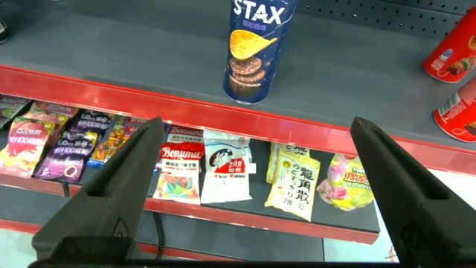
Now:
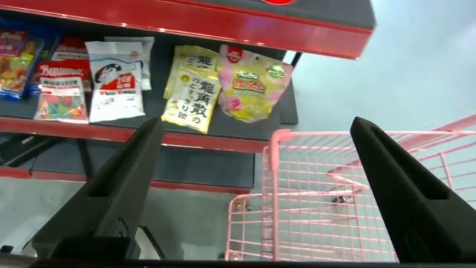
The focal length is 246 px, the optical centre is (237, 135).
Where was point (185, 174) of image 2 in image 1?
[257, 253]
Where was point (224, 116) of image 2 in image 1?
[323, 203]
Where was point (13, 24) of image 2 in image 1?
hidden
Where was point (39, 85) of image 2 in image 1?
[158, 165]
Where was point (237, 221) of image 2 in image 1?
out of view
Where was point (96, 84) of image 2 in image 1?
[209, 167]
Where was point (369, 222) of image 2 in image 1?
out of view
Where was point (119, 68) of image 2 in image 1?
[230, 152]
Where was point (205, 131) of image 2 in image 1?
[309, 218]
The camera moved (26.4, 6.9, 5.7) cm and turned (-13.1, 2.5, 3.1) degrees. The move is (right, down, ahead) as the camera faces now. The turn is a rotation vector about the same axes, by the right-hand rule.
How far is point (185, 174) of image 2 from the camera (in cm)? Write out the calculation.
Match in image 1: (257, 253)
Lens distortion: small
Without the rotation = (257, 253) rotated by (13.1, -2.5, -3.1) degrees = (249, 189)
Parallax in x = 249 - 185 = 64 px
Pixels from centre = 249 - 237 = 12 px
Depth = (focal length * move right - pixels from centre * move ahead) / parallax = (246 * 26.4 - 12 * 5.7) / 64 = (6494.4 - 68.4) / 64 = 6426 / 64 = 100.4 cm
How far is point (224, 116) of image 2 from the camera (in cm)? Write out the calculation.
Match in image 1: (323, 203)
Lens distortion: small
Without the rotation = (323, 203) rotated by (13.1, -2.5, -3.1) degrees = (310, 140)
Parallax in x = 310 - 224 = 86 px
Pixels from centre = 310 - 237 = 73 px
Depth = (focal length * move right - pixels from centre * move ahead) / parallax = (246 * 26.4 - 73 * 5.7) / 86 = (6494.4 - 416.1) / 86 = 6078.3 / 86 = 70.7 cm
